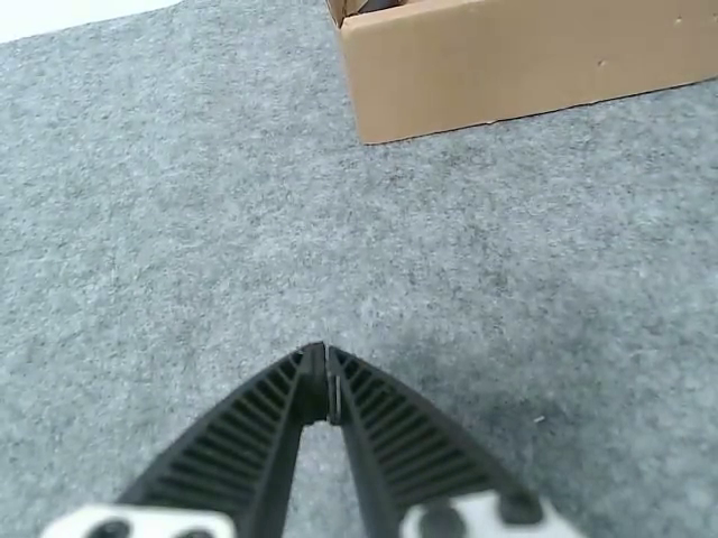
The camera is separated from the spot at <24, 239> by 10.5 inches.
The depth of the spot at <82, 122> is 12.6 inches.
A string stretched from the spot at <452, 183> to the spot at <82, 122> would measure 9.4 inches.
